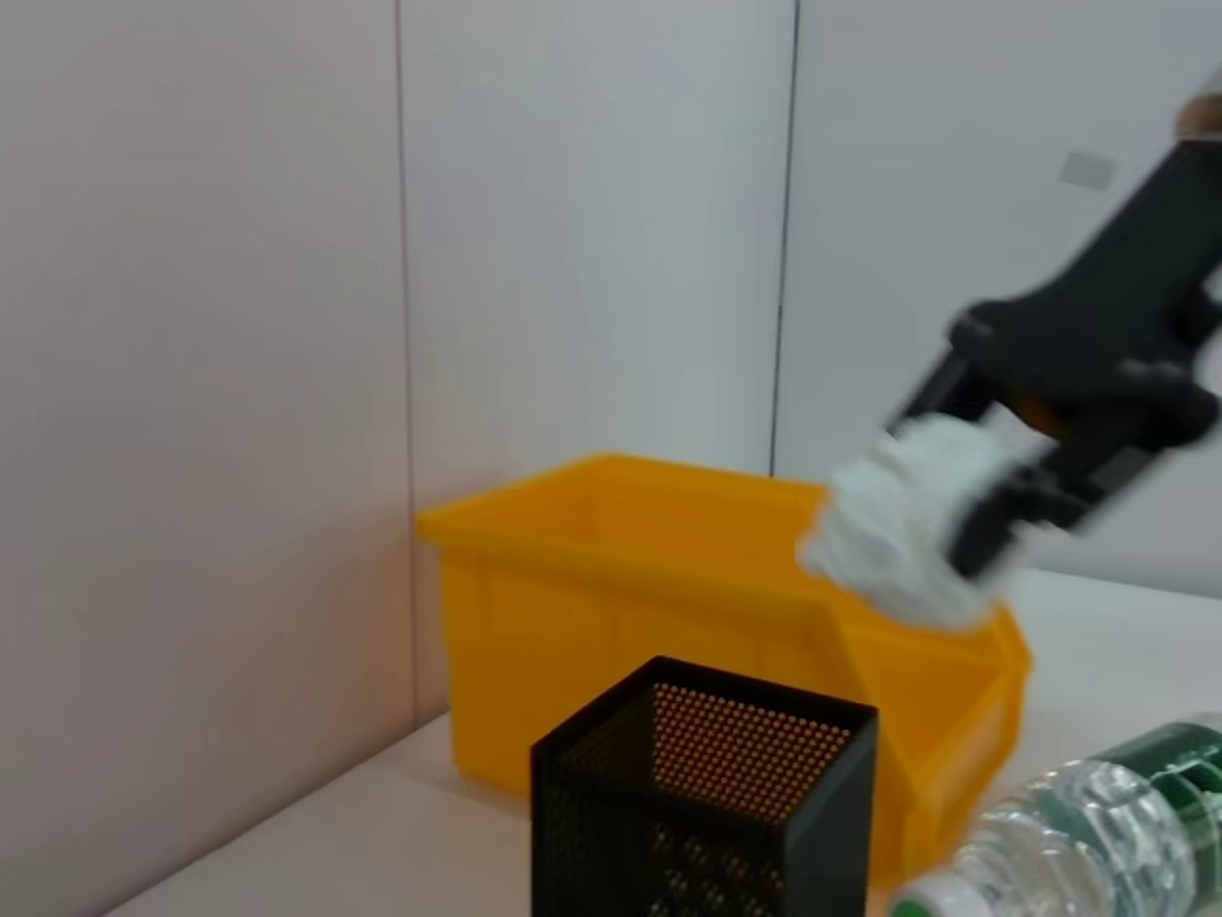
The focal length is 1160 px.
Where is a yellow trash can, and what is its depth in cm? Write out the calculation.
Pixel: (631, 610)
Opposite edges: (441, 574), (1017, 744)
Apparent size = sqrt((1017 - 441)**2 + (744 - 574)**2) = 601 px
True size ~ 24.1 cm
Distance from the camera = focal length * true size / apparent size = 1160 * 24.1 / 601 = 46.5 cm
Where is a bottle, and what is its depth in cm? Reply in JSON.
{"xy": [1093, 831], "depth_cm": 37.7}
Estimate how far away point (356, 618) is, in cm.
51.5
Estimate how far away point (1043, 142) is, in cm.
75.0
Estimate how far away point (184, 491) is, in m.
0.428
